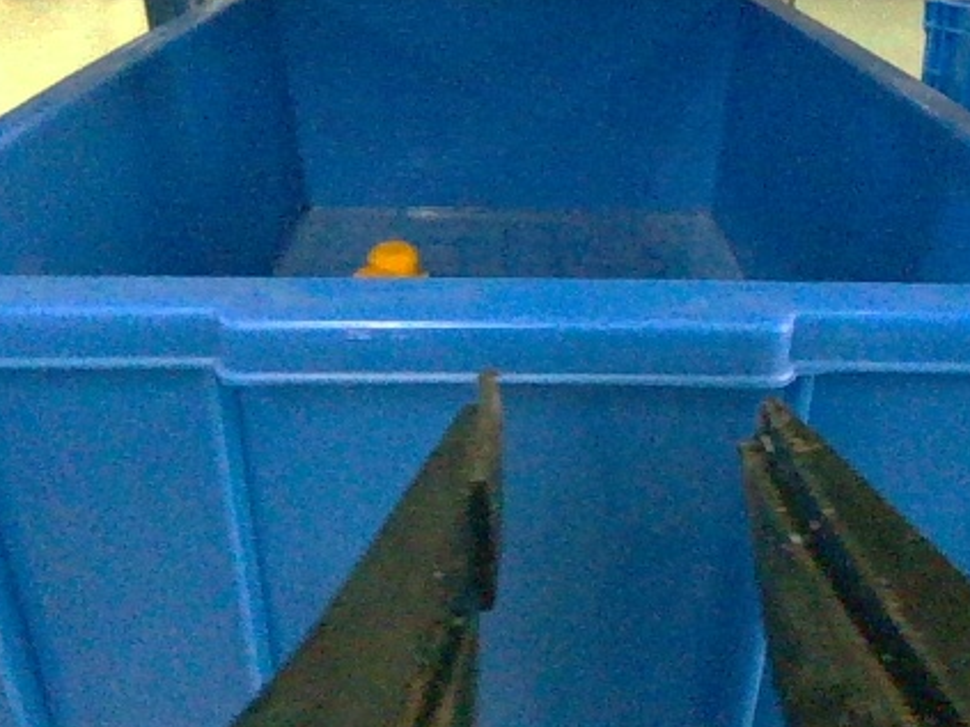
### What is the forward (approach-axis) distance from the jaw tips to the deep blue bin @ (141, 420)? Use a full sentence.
To be level with the deep blue bin @ (141, 420), the gripper must still advance 8.6 cm.

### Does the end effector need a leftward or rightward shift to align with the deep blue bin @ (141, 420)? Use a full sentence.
Horizontally, the deep blue bin @ (141, 420) is offset from the gripper to the left.

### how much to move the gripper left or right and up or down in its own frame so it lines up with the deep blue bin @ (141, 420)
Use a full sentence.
Aligning the claw with the deep blue bin @ (141, 420) in the end effector's frame takes 10.0 cm to the left and 7.4 cm down.

